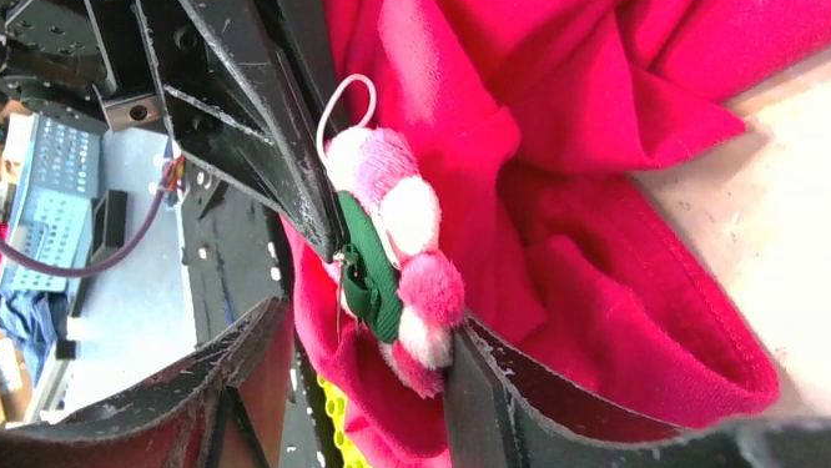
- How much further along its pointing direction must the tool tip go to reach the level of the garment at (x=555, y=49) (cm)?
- The approach-axis offset between the TCP and the garment at (x=555, y=49) is 4.2 centimetres.
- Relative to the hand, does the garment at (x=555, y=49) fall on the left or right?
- To bring the tool in line with the garment at (x=555, y=49), nudge it right.
